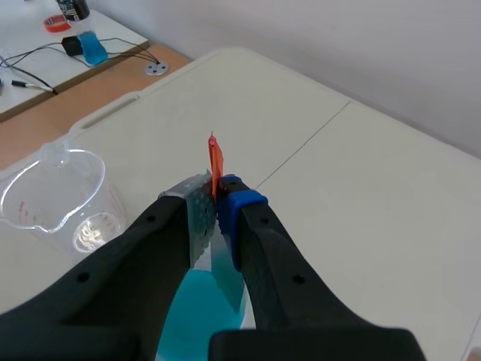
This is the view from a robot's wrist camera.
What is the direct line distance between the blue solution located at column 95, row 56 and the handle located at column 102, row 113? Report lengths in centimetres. about 55.7 cm
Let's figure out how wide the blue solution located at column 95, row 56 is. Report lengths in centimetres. about 5.6 cm
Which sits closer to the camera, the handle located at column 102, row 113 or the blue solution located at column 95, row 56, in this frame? the handle
